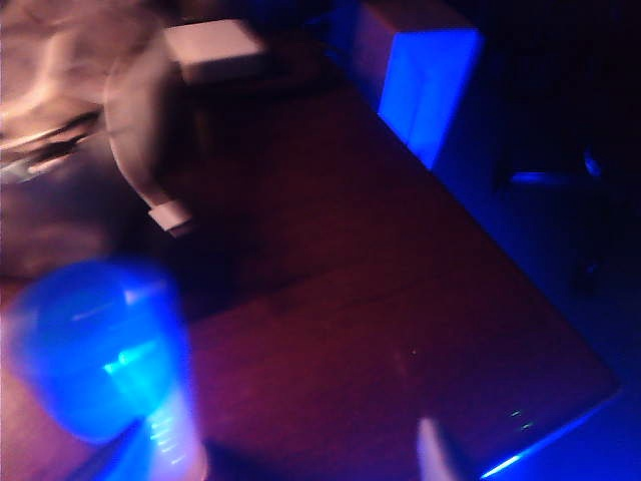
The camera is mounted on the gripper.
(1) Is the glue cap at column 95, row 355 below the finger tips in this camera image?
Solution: no
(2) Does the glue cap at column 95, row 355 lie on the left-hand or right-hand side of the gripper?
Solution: left
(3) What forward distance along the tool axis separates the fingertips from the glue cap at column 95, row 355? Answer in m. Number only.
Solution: 0.030
